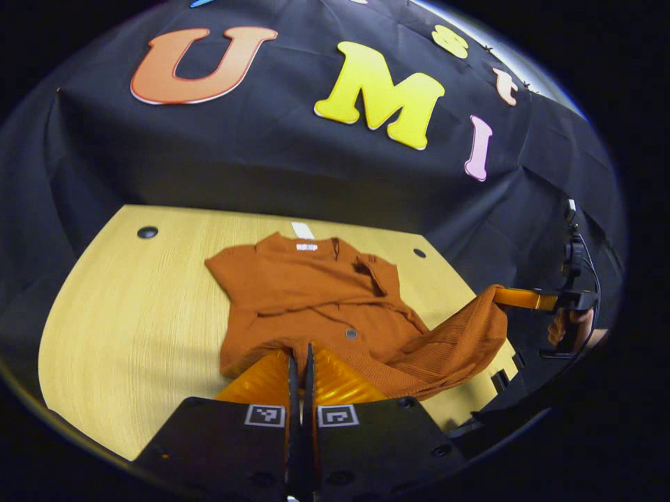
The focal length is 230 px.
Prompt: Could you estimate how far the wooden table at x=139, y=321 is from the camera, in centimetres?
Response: 22 cm

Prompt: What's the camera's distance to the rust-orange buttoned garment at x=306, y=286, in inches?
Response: 16 in

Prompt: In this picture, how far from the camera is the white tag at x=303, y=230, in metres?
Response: 0.60 m

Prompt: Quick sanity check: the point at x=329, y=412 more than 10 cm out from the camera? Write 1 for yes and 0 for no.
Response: 0

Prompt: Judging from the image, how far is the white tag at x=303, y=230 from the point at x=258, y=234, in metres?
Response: 0.13 m

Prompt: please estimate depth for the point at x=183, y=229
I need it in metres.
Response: 0.43 m

